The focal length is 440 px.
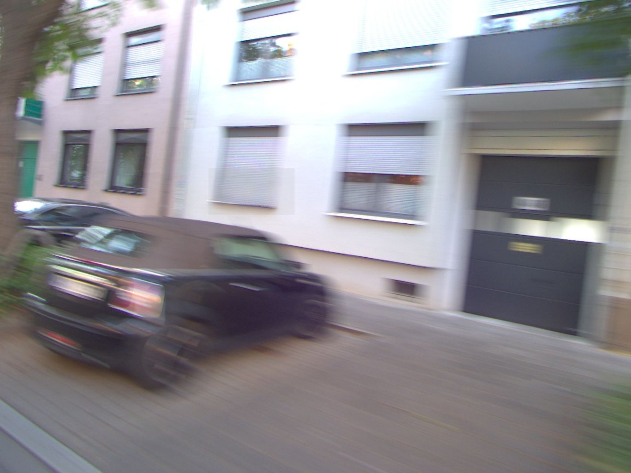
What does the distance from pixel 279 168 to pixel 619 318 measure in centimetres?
747

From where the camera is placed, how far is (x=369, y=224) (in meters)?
8.99

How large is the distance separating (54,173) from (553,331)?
16856 mm

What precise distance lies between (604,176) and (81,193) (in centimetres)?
1525

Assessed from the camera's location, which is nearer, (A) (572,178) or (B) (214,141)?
(A) (572,178)

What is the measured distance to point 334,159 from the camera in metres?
9.59

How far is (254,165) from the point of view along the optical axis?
11.0m

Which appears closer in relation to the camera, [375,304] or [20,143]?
[20,143]

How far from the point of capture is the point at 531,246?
7854 millimetres

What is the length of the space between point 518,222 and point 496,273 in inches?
40.4

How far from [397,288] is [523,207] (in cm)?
285

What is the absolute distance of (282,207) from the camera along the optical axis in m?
10.3

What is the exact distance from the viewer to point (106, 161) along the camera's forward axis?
48.0 feet

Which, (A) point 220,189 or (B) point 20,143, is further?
(A) point 220,189

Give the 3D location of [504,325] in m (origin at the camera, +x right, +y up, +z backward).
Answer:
(3.33, -1.52, -7.48)

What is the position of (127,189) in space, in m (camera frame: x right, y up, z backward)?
(-5.87, 1.41, -14.05)

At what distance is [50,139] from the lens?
16808 mm

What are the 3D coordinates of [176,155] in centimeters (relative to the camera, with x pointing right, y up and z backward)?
(-391, 222, -1261)

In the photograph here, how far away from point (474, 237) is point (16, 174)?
290 inches

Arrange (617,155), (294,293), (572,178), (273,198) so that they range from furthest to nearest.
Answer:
(273,198) > (572,178) > (617,155) > (294,293)

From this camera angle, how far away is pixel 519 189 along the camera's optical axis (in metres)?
8.03

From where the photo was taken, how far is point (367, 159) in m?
9.22

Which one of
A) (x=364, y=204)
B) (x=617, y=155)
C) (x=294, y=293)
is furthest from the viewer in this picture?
(x=364, y=204)
